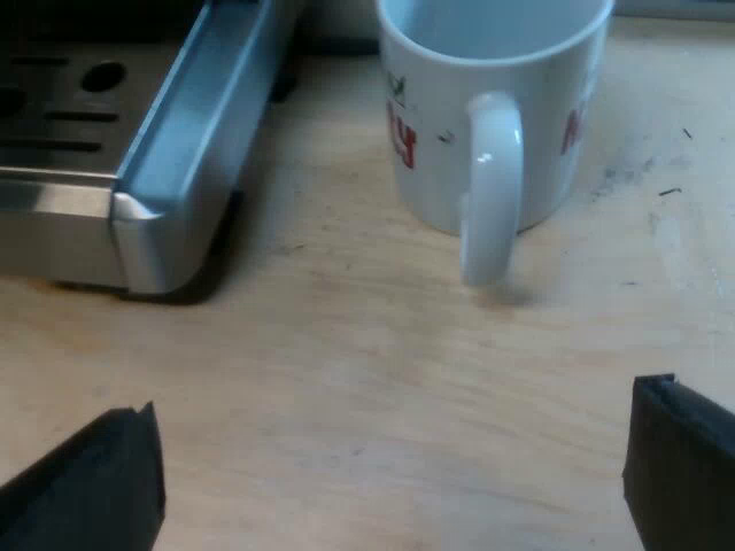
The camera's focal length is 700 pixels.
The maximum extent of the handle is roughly 7 centimeters.
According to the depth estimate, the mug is 23 centimeters from the camera.
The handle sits 23 centimeters from the camera.
